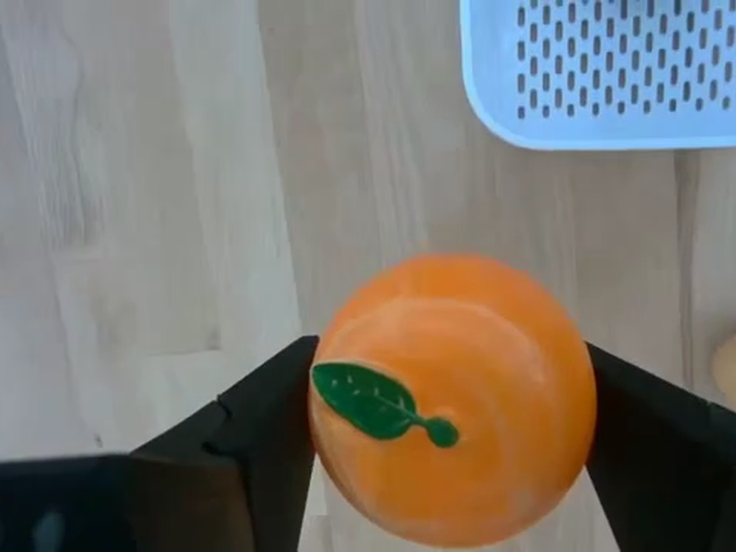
Prompt: Check which of the spot at 411,342 and the spot at 511,256 is farther from the camera.
Response: spot at 511,256

Prompt: Give me the depth of the spot at 543,465. Use mm. Digits only.
Response: 73

Prompt: Has the spot at 296,502 got more than 100 mm of space between it and the camera? True or false?
Response: false

Prompt: Looking at this photo, what's the depth of the spot at 408,158 (mm)? Digits only.
Response: 241

